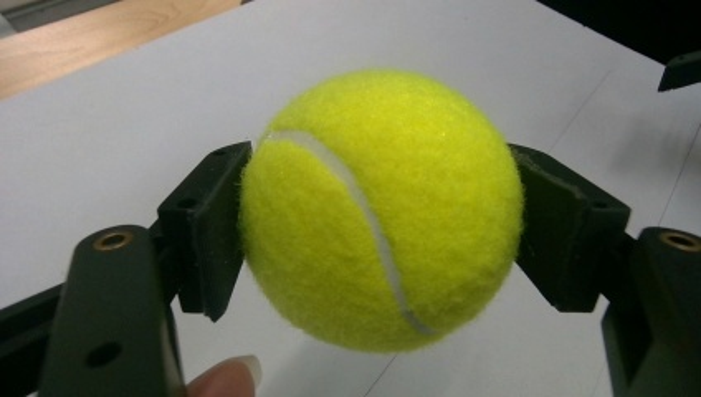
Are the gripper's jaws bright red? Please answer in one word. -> No
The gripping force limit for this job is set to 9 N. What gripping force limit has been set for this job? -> 9 N
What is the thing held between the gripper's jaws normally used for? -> It is normally hit back and forth with rackets in a game of tennis.
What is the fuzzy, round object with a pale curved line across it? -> It is a tennis ball.
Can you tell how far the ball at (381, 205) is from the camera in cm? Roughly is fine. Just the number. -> 7
